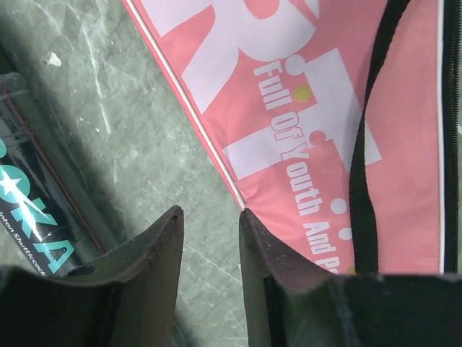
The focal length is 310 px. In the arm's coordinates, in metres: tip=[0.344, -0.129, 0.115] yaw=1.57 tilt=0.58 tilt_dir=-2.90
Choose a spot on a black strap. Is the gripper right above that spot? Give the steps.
Black strap: at (362, 210)
Spot straight below the gripper: (236, 160)
Gap right in the picture ≈ 0.095 m
Gap up in the picture ≈ -0.032 m
Picture right, in the arm's axes = (cos(yaw), sin(yaw)) = (cos(1.57), sin(1.57)) = (0.001, 1.000)
Picture up, in the arm's axes = (-sin(yaw), cos(yaw)) = (-1.000, 0.001)
Move = gap right × picture right + gap up × picture up = 0.095 × (0.001, 1.000) + (-0.032) × (-1.000, 0.001) = (0.032, 0.095) m
Goal = tip + move = (0.344, -0.129) + (0.032, 0.095) = (0.376, -0.034) m
Distance to move = √(0.032² + 0.095²) = 0.100 m
Lined up (within 0.02 m)? 0.100 ≥ 0.02, so no
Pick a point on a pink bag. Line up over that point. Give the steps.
Pink bag: at (264, 59)
Spot straight below the gripper: (236, 160)
Gap right in the picture ≈ 0.018 m
Gap up in the picture ≈ 0.071 m
Picture right, in the arm's axes = (cos(yaw), sin(yaw)) = (cos(1.57), sin(1.57)) = (0.001, 1.000)
Picture up, in the arm's axes = (-sin(yaw), cos(yaw)) = (-1.000, 0.001)
Move = gap right × picture right + gap up × picture up = 0.018 × (0.001, 1.000) + 0.071 × (-1.000, 0.001) = (-0.071, 0.018) m
Goal = tip + move = (0.344, -0.129) + (-0.071, 0.018) = (0.273, -0.111) m
Distance to move = √((-0.071)² + 0.018²) = 0.073 m
Lined up before moving (within 0.02 m)? 0.073 ≥ 0.02, so no
